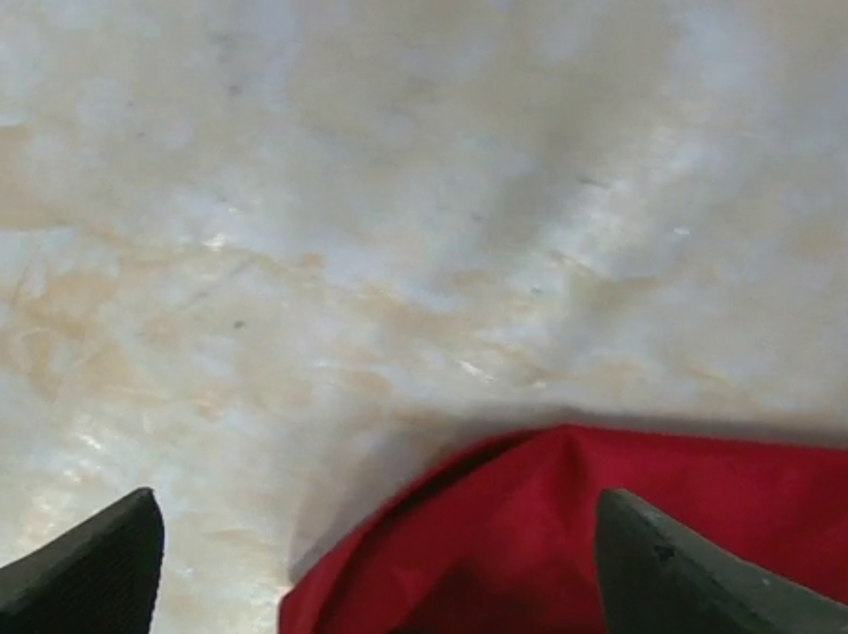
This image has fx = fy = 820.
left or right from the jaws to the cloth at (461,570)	Right.
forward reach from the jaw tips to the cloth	3.9 cm.
